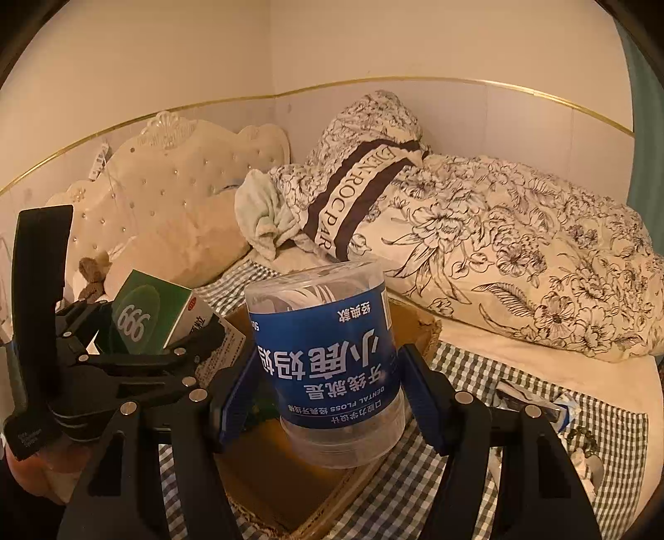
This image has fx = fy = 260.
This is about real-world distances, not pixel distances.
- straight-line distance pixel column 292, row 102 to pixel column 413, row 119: 100 cm
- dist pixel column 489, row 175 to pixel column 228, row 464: 76 cm
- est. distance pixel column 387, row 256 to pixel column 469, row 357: 24 cm
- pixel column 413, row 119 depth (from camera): 76 cm
